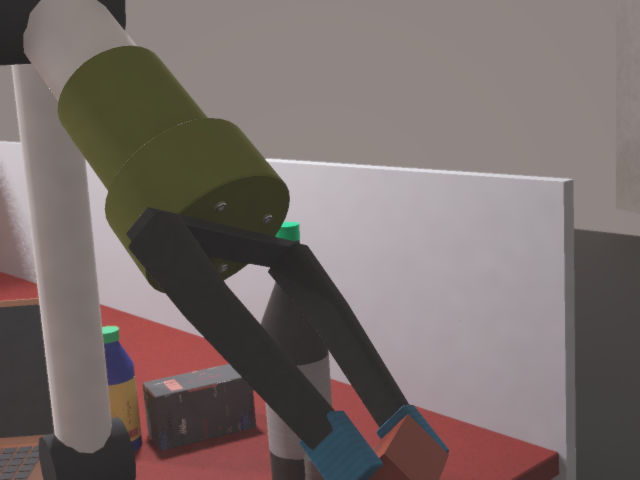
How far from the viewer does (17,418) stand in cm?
118.3

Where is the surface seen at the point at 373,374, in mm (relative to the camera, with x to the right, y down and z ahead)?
(22, 55, 373)

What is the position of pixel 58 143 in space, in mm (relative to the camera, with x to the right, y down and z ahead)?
(-193, -71, 667)

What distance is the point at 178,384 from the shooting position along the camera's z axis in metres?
1.176

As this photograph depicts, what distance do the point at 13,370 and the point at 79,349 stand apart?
21.43 inches

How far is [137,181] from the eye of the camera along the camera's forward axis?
14.25 inches

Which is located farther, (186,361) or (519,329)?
(186,361)

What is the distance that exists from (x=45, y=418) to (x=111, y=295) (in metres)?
0.679

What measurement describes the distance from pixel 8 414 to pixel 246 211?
921mm

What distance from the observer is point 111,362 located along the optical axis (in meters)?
1.130

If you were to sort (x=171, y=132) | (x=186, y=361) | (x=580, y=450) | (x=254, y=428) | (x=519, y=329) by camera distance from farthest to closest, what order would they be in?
(x=580, y=450), (x=186, y=361), (x=254, y=428), (x=519, y=329), (x=171, y=132)

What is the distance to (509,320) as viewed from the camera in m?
1.096

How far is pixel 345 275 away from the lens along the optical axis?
51.29 inches

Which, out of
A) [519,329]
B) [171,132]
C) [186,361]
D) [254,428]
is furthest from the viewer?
[186,361]

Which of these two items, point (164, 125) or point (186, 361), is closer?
point (164, 125)

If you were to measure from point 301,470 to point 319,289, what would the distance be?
25.95 inches

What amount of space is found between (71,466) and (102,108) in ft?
1.386

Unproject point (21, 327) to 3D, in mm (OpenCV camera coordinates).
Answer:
(-401, 118, 1215)

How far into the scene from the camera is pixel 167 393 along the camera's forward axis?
1147 mm

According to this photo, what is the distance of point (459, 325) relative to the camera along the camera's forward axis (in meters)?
1.157

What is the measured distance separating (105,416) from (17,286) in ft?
4.782

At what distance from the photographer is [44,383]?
3.921ft

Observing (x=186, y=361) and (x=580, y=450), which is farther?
(x=580, y=450)
